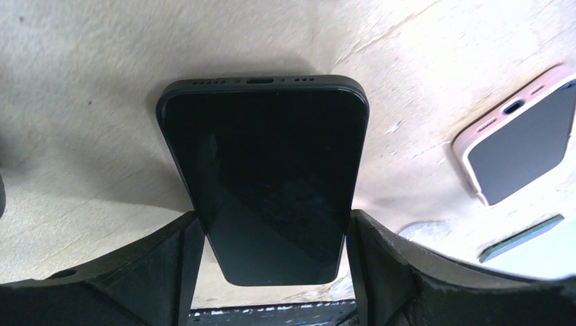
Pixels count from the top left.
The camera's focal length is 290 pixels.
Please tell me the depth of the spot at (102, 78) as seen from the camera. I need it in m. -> Relative to the camera, the spot at (102, 78) sits at a depth of 0.087 m.
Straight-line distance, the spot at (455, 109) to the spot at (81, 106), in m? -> Going straight from the spot at (455, 109) to the spot at (81, 106) covers 0.170 m.
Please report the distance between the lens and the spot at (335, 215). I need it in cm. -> The distance between the lens and the spot at (335, 215) is 13.5 cm.
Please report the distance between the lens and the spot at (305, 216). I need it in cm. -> The distance from the camera to the spot at (305, 216) is 13.4 cm.
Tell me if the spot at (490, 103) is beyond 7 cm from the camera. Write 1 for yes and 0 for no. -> 1
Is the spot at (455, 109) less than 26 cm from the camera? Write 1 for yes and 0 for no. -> 1
